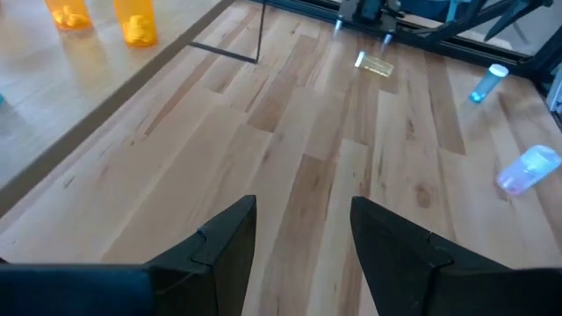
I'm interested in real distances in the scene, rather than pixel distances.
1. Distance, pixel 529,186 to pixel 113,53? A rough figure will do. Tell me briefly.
Somewhere around 47 centimetres.
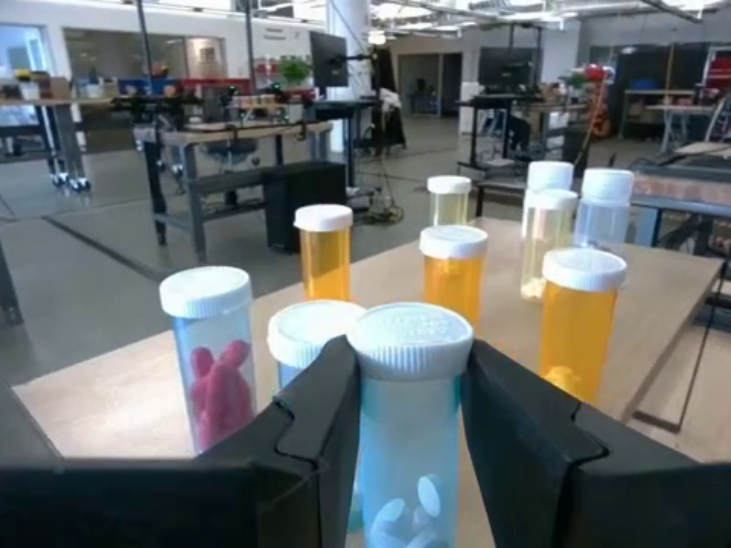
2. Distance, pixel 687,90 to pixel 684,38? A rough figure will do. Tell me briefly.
Somewhere around 56 centimetres.
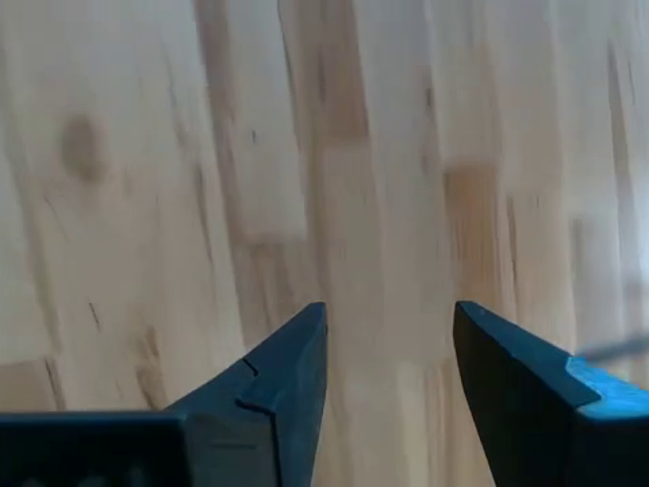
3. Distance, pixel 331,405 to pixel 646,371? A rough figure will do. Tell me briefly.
Somewhere around 24 centimetres.
